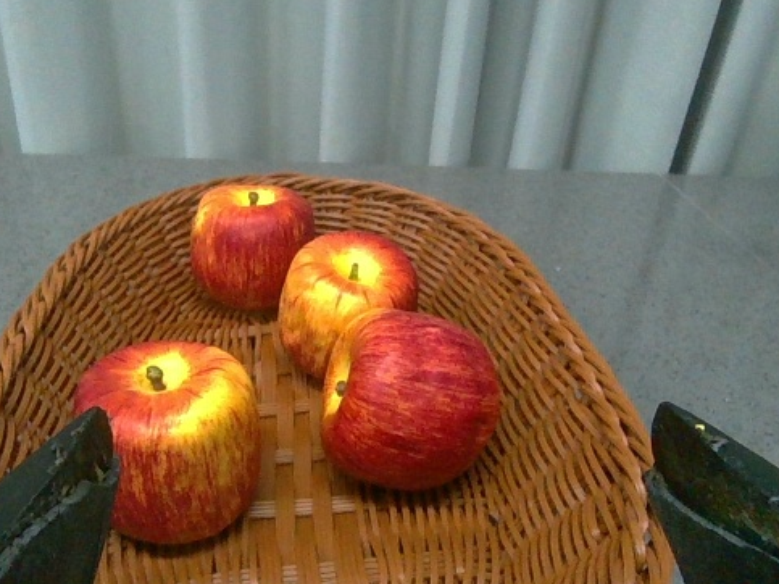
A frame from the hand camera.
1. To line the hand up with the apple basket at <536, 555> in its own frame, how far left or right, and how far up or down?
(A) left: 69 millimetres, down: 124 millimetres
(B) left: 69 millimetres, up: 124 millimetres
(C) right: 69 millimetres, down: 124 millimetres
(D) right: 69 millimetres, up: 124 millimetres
C
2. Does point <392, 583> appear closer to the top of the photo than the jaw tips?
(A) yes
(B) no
B
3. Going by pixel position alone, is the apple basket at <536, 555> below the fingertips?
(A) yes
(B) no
A
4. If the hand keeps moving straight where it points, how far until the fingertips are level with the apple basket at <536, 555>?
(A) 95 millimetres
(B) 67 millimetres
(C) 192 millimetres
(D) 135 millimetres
B
